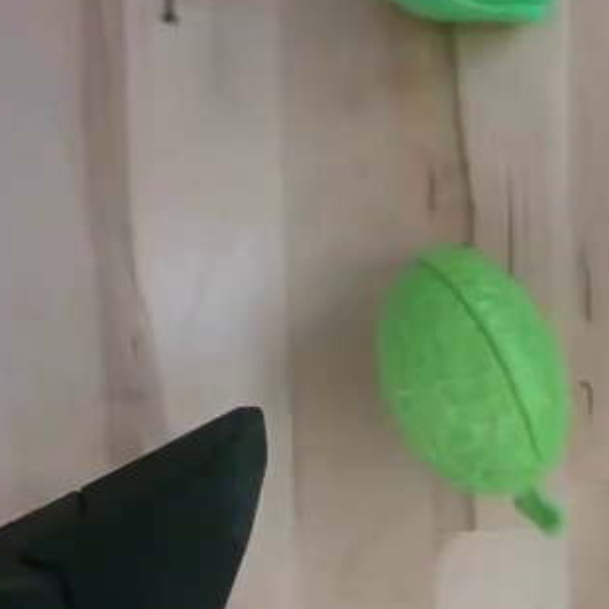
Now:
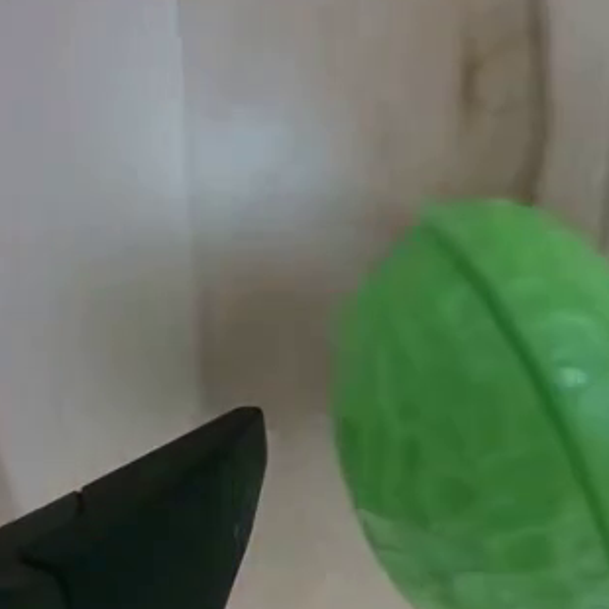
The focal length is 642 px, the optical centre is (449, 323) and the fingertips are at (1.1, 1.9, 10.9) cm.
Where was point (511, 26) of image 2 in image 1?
[451, 165]
